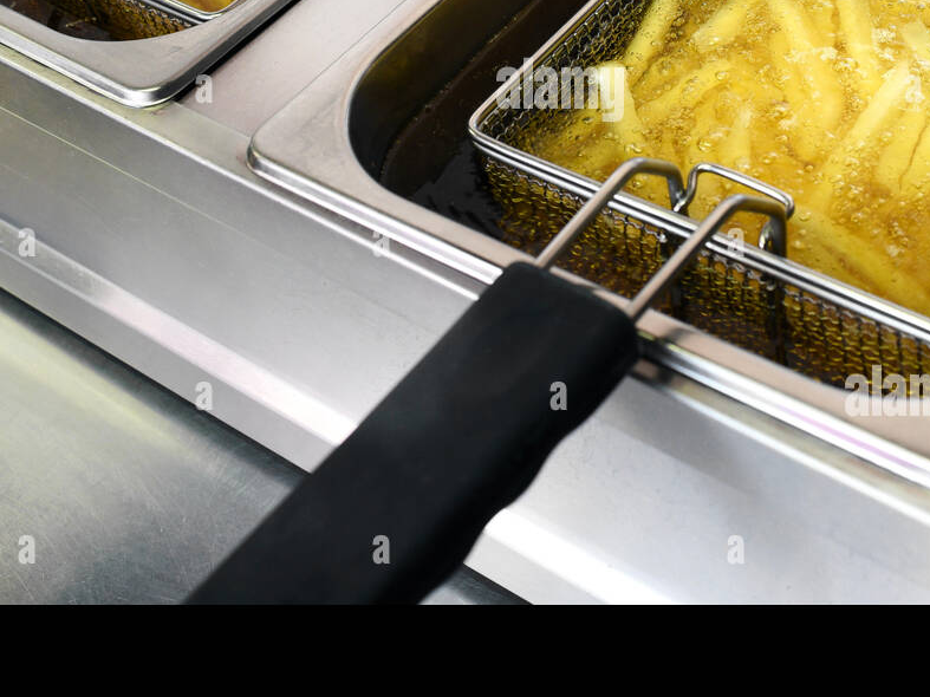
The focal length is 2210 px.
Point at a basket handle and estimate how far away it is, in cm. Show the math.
Pixel: (457, 429)
Opposite edges: (195, 600), (739, 194)
Apparent size = √((739 − 195)² + (600 − 194)²) = 679 px
Physical size ≈ 16.6 cm
Distance = focal length × physical size ÷ apparent size = 2210 × 16.6 ÷ 679 = 54.0 cm
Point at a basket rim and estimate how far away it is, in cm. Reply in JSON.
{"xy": [812, 275], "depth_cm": 60.2}
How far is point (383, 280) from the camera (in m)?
0.637
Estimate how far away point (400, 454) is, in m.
0.539
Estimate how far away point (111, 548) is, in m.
0.718
